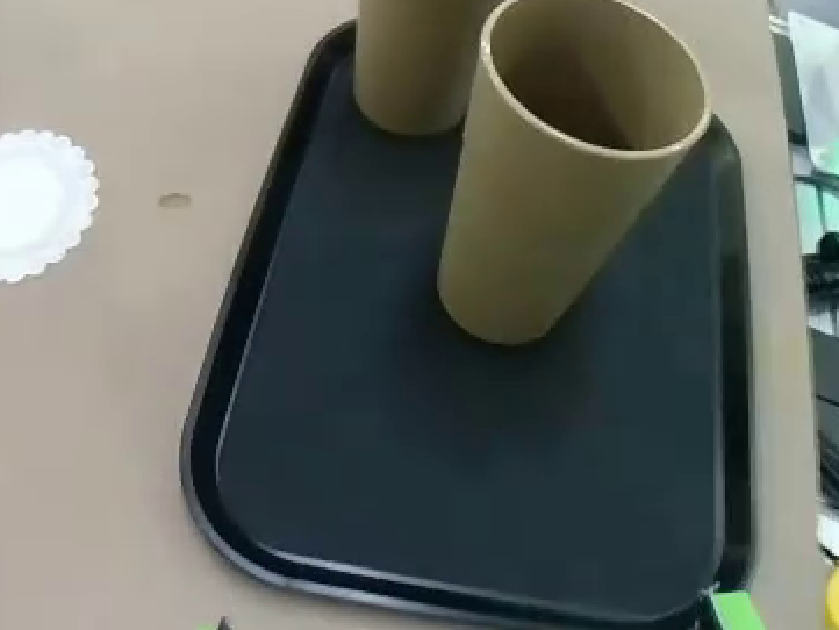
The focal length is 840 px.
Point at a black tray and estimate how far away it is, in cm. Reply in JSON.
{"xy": [379, 459], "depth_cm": 36.6}
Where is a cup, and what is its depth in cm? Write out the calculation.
Pixel: (591, 105)
Edge pixels: (462, 153), (659, 189)
Size in the image = √((659 - 462)² + (189 - 153)²) = 200 px
Actual size ≈ 7.4 cm
Depth = focal length · actual size / size in the image = 840 · 7.4 / 200 = 31.1 cm
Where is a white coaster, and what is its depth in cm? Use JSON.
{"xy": [12, 208], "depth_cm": 38.4}
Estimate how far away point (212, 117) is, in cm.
43.8
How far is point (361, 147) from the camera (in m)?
0.45
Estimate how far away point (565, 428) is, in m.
0.39
